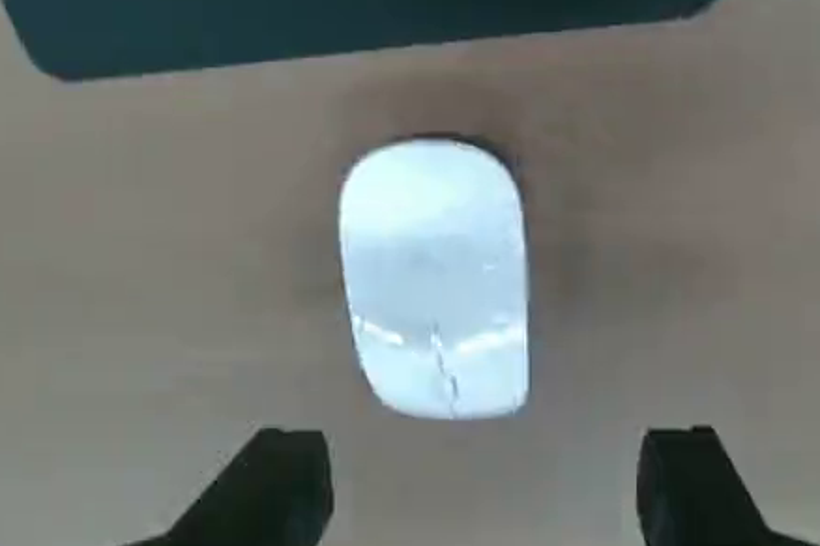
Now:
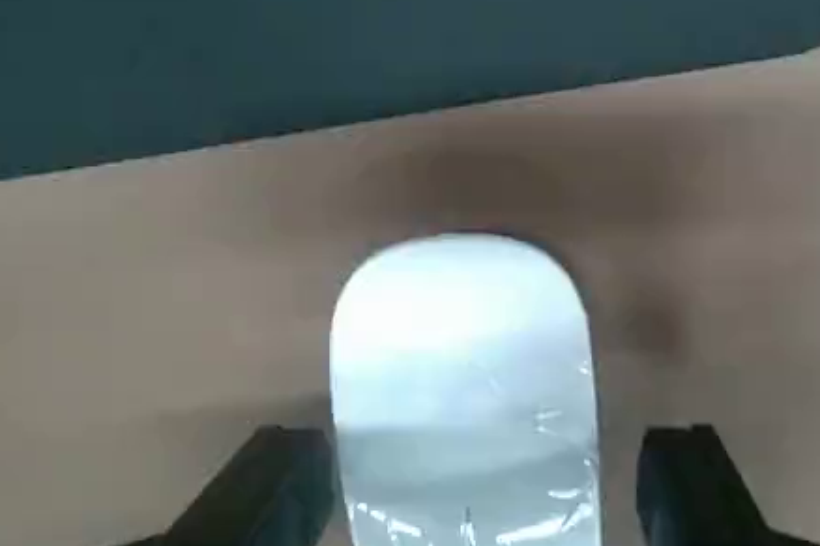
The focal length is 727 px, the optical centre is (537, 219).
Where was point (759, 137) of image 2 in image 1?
[651, 78]
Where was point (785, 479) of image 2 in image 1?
[660, 316]
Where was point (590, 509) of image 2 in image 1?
[521, 331]
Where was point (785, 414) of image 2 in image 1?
[662, 272]
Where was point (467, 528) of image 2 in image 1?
[435, 338]
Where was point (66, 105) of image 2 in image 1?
[124, 28]
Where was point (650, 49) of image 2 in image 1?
[574, 10]
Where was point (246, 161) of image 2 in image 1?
[267, 77]
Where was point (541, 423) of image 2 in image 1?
[488, 272]
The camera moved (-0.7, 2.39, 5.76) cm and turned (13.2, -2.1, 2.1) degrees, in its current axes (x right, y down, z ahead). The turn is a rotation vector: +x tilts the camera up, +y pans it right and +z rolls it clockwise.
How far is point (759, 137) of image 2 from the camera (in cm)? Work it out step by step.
Same point in image 1: (651, 78)
Lens distortion: small
With the camera's turn undone = (651, 78) rotated by (-13.2, 2.1, -2.1) degrees = (674, 242)
Disparity in y = 242 - 137 = 105 px
Pixels from centre = 242 - 219 = 23 px
Depth = (focal length * move down - pixels from centre * move ahead) / disparity = (727 * 2.39 - 23 * 5.76) / 105 = (1737.53 - 132.48) / 105 = 1605.05 / 105 = 15.3 cm
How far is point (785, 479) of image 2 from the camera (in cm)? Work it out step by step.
Same point in image 1: (660, 316)
Lens distortion: small
With the camera's turn undone = (660, 316) rotated by (-13.2, 2.1, -2.1) degrees = (703, 491)
Disparity in x = 703 - 785 = -82 px
Pixels from centre = 703 - 537 = 166 px
Depth = (focal length * move right - pixels from centre * move ahead) / disparity = (727 * (-0.7) - 166 * 5.76) / (-82) = (-508.9 - 956.16) / (-82) = -1465.06 / (-82) = 17.9 cm
